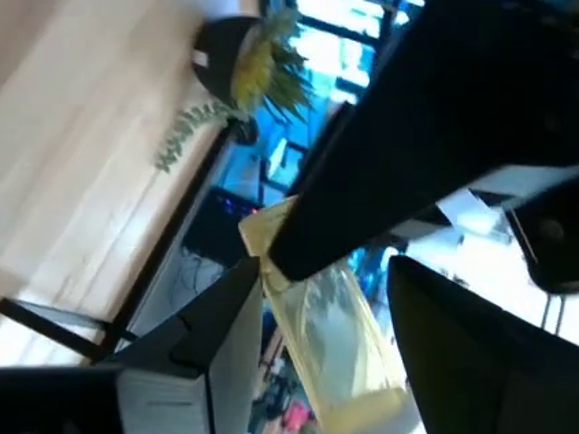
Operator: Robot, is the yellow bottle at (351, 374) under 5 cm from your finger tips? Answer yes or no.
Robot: Yes
